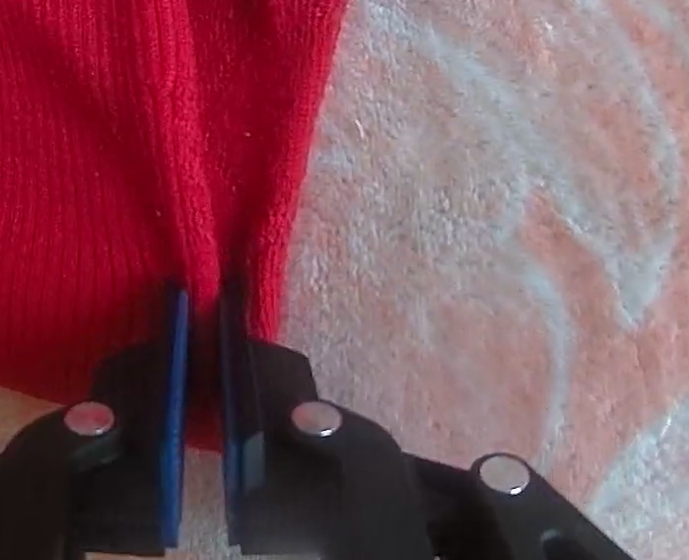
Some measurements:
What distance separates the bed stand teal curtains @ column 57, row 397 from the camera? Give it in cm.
I can't spot any bed stand teal curtains.
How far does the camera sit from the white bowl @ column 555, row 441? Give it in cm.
I can't spot any white bowl.
